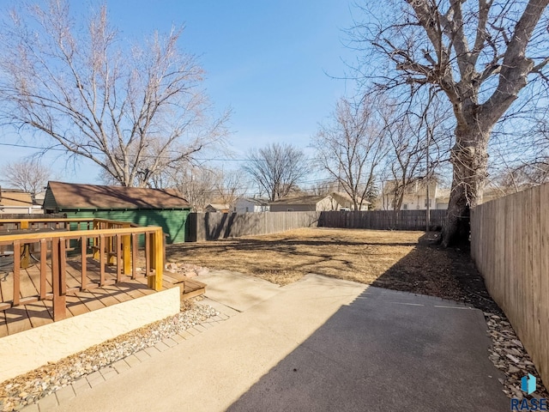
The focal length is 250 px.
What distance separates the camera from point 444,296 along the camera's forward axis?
4090mm

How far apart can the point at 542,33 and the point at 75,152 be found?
1790 cm

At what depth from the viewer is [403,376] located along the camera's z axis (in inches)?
85.0

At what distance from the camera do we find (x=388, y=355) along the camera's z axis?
8.11 feet

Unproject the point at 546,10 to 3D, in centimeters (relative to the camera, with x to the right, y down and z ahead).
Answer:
(507, -364, 458)

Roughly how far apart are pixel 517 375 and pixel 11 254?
620cm

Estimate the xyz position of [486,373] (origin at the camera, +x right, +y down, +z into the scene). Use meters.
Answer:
(1.88, 1.48, 2.18)

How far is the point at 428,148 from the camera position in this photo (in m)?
5.04

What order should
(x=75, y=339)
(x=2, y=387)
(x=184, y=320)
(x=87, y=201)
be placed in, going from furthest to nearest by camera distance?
(x=87, y=201) > (x=184, y=320) > (x=75, y=339) > (x=2, y=387)

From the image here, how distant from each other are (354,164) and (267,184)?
664 inches

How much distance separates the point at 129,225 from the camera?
4.14 metres

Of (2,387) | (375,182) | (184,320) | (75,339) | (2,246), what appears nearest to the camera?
(2,387)

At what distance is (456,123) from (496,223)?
15.0ft

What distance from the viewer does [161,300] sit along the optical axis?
327cm

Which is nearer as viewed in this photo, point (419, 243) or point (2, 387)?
point (2, 387)

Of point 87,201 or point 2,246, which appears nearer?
point 2,246

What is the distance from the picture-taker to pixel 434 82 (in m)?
5.10

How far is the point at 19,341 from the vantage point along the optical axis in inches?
85.3

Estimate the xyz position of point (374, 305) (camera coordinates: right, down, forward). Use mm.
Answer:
(1532, 1519, 3770)

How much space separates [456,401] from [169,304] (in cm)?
319

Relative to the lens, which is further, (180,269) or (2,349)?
(180,269)

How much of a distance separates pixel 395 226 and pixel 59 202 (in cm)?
1924

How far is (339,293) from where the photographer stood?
424cm
